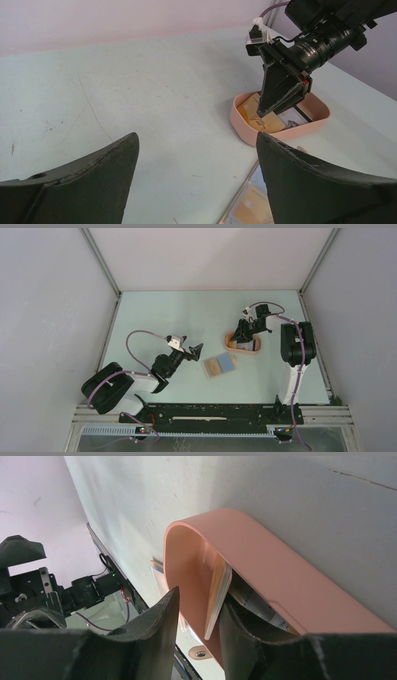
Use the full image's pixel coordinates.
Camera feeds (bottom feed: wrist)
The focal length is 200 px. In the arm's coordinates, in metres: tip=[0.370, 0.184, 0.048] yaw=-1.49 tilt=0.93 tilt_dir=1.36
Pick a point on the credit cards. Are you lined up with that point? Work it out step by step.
Credit cards: pixel (219, 591)
Spot straight below the gripper: (234, 571)
Gap right in the picture ≈ 0.022 m, after correcting for the viewing angle (in raw pixels, the point is left of the landing spot)
Gap up in the picture ≈ 0.017 m, after correcting for the viewing angle (in raw pixels, the point is below the landing spot)
Picture right, in the arm's axes = (cos(yaw), sin(yaw)) = (cos(-1.49), sin(-1.49)) = (0.081, -0.997)
Picture up, in the arm's axes = (-sin(yaw), cos(yaw)) = (0.997, 0.081)
Move = gap right × picture right + gap up × picture up = 0.022 × (0.081, -0.997) + 0.017 × (0.997, 0.081) = (0.019, -0.021) m
Goal = tip + move = (0.370, 0.184) + (0.019, -0.021) = (0.389, 0.163) m
Distance to move = √(0.019² + (-0.021)²) = 0.028 m
Lined up (within 0.02 m)? 0.028 ≥ 0.02, so no
